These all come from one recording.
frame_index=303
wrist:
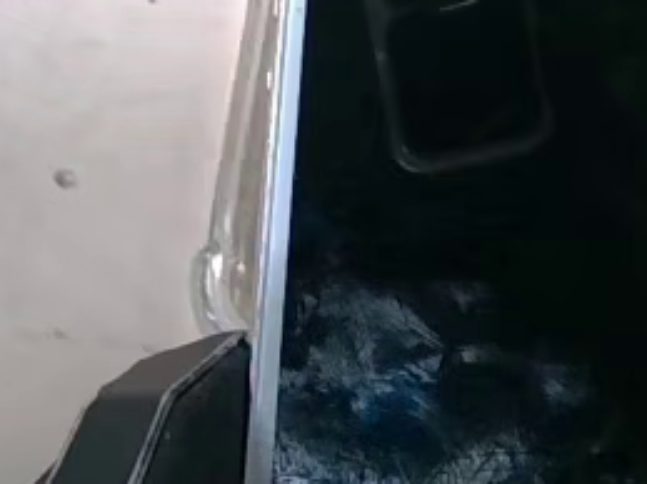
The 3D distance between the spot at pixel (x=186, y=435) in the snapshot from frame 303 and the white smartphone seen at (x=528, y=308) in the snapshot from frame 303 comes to 35 mm.
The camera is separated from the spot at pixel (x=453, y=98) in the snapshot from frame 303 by 103 mm.
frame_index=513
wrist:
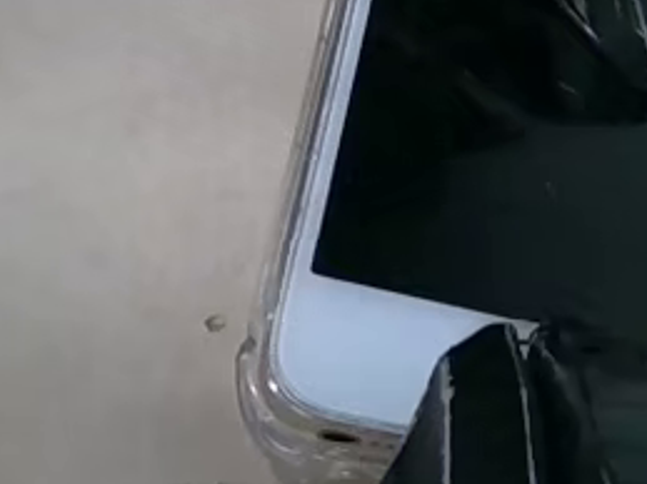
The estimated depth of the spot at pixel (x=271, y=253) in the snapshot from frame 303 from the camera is 100 mm.
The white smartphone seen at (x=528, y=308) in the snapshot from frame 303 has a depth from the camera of 93 mm.
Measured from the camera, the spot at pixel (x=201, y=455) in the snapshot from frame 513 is 106 mm away.
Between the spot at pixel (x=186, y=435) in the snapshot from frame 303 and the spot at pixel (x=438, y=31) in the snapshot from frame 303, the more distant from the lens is the spot at pixel (x=438, y=31) in the snapshot from frame 303.
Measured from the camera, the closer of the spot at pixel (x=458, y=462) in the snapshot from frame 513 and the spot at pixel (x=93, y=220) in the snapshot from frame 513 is the spot at pixel (x=458, y=462) in the snapshot from frame 513.
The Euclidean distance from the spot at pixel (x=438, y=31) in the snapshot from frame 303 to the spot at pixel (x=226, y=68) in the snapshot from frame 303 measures 29 mm.
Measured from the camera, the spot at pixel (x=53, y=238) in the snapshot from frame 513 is 117 mm away.
